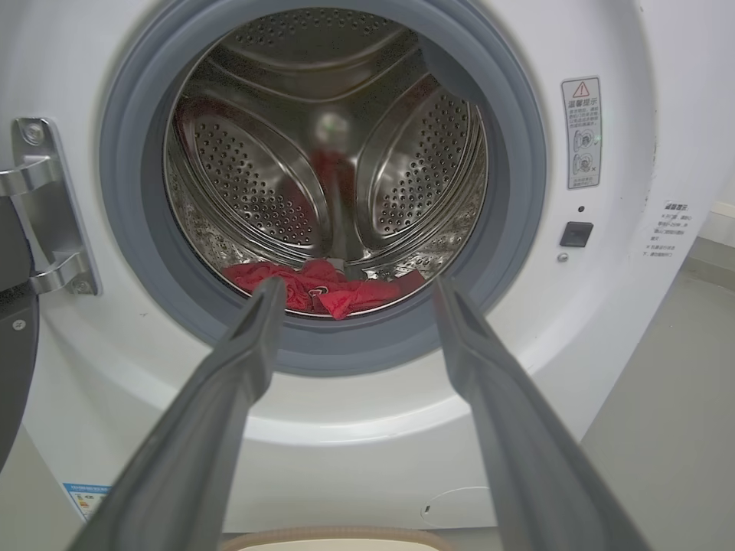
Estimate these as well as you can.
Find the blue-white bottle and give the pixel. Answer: This photo doesn't show any blue-white bottle.
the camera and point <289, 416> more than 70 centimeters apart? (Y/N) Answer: N
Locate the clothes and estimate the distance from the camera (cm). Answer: <327, 284>, 49 centimeters
